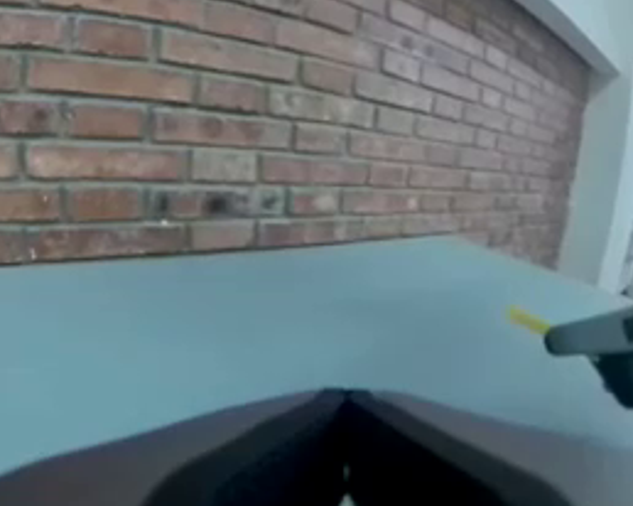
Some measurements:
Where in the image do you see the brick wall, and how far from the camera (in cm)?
(x=42, y=42), 38 cm
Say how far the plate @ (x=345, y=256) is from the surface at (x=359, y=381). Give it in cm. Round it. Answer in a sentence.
This photo doesn't show any plate.
